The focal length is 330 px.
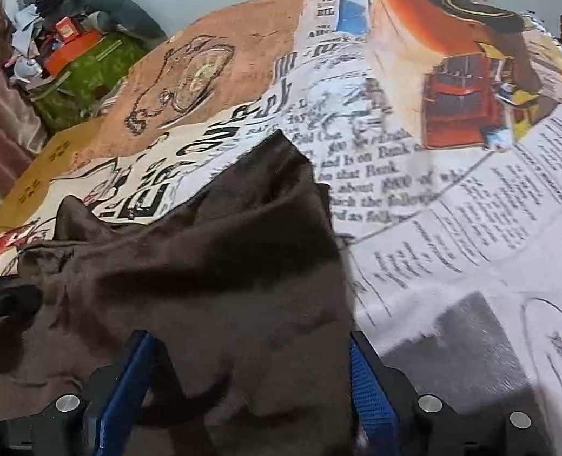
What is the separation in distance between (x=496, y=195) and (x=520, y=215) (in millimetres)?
15

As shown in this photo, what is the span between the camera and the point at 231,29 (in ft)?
1.71

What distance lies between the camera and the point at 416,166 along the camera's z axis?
0.16 metres

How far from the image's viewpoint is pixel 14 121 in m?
1.28

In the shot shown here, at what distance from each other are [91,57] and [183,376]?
1.54 meters

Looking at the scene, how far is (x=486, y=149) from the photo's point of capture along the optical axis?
149 millimetres

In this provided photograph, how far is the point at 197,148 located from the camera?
264 millimetres

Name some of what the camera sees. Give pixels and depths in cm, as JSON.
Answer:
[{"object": "newspaper-print cloth", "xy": [524, 249], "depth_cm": 11.2}]

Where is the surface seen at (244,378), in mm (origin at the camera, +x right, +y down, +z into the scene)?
(-13, 56, 114)

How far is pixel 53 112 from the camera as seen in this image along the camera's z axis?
1.33 m

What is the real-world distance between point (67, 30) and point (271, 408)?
163.3cm

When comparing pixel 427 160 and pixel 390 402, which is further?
pixel 427 160

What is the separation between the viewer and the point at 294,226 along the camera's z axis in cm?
13.5

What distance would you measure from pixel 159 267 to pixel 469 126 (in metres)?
0.18

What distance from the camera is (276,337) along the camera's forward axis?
0.12 m

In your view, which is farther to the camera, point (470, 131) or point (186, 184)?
point (186, 184)

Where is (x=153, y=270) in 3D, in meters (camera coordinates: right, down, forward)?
(-0.054, 0.018, 0.133)

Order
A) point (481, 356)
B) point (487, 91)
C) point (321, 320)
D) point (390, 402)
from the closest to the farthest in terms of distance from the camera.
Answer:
point (390, 402) → point (481, 356) → point (321, 320) → point (487, 91)
